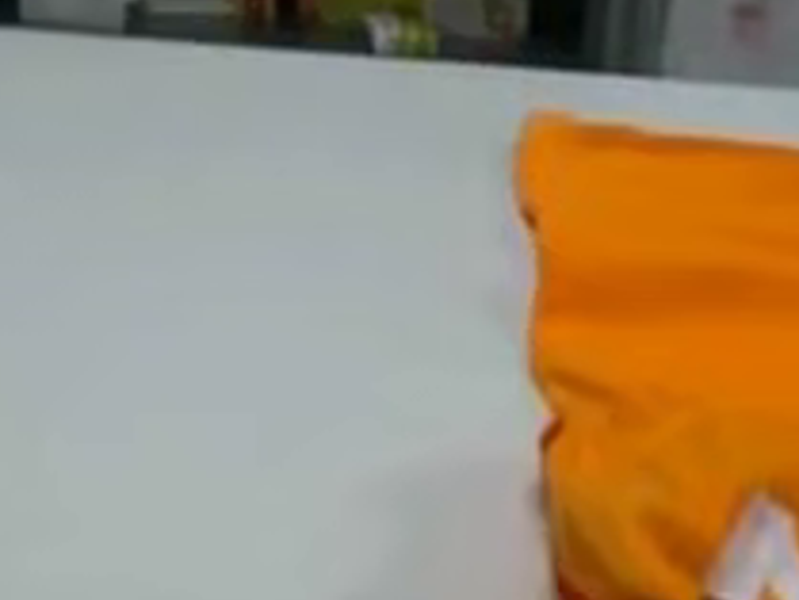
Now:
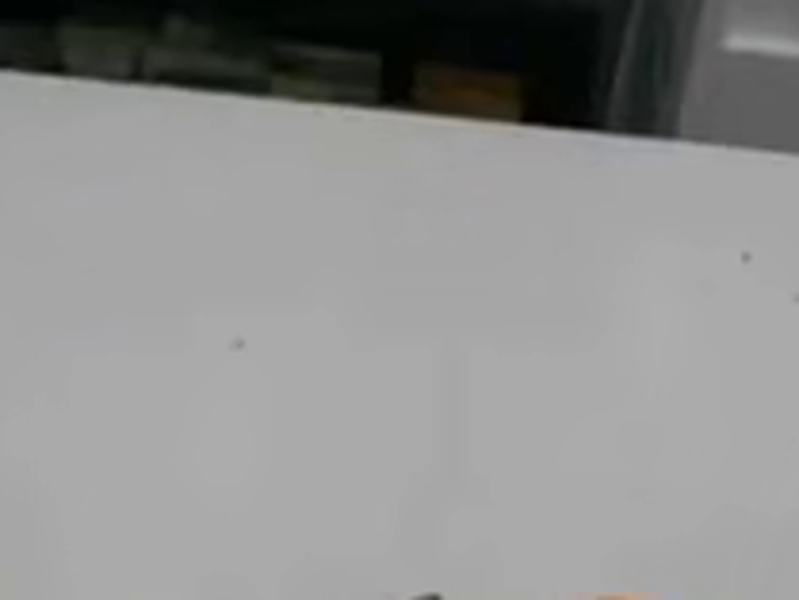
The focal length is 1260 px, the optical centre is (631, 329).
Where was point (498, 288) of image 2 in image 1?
[495, 141]
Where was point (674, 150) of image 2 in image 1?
[610, 81]
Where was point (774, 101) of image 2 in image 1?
hidden
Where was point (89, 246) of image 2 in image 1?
[238, 120]
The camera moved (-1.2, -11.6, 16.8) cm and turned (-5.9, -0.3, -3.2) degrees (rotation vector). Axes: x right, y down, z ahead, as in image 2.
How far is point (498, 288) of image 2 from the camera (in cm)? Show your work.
Match in image 1: (495, 141)
Lens distortion: small
Without the rotation = (495, 141) rotated by (5.9, 0.3, 3.2) degrees = (513, -1)
Disparity in y = -1 - 288 = -289 px
Pixels from centre = -1 - 329 = -330 px
Depth = (focal length * move down - pixels from centre * move ahead) / disparity = (1260 * (-11.6) - (-330) * 16.8) / (-289) = (-14616 - (-5544)) / (-289) = -9072 / (-289) = 31.4 cm
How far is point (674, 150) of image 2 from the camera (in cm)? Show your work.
Match in image 1: (610, 81)
Lens distortion: small
Without the rotation = (610, 81) rotated by (5.9, 0.3, 3.2) degrees = (634, -58)
Disparity in y = -58 - 150 = -208 px
Pixels from centre = -58 - 329 = -387 px
Depth = (focal length * move down - pixels from centre * move ahead) / disparity = (1260 * (-11.6) - (-387) * 16.8) / (-208) = (-14616 - (-6501.6)) / (-208) = -8114.4 / (-208) = 39.0 cm
